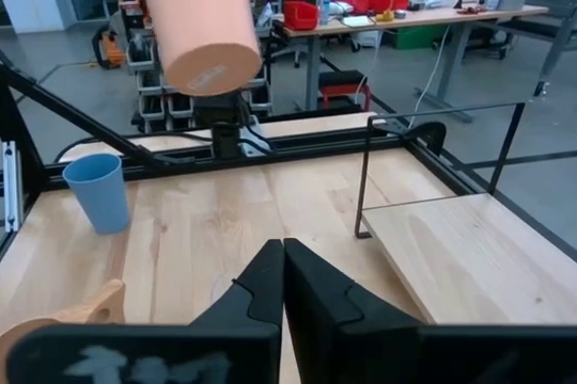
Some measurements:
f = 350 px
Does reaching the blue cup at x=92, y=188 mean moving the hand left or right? left
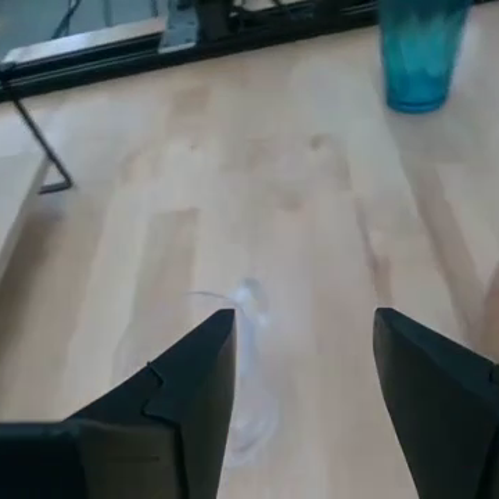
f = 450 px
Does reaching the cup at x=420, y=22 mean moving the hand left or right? right
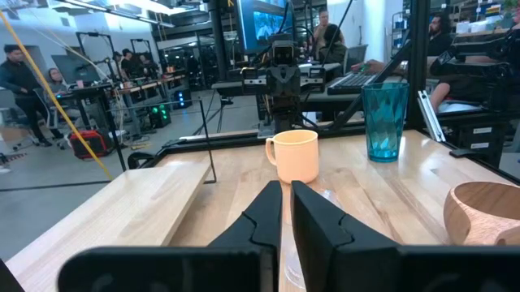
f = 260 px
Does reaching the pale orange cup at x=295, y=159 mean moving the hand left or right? right
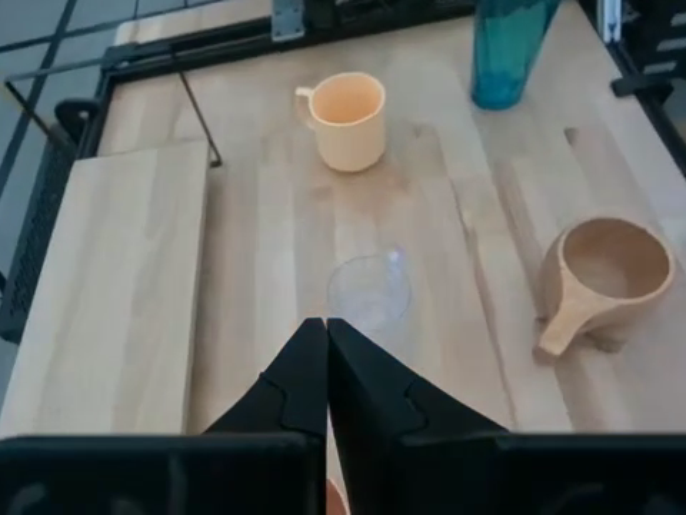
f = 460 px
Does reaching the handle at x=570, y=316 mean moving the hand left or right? right
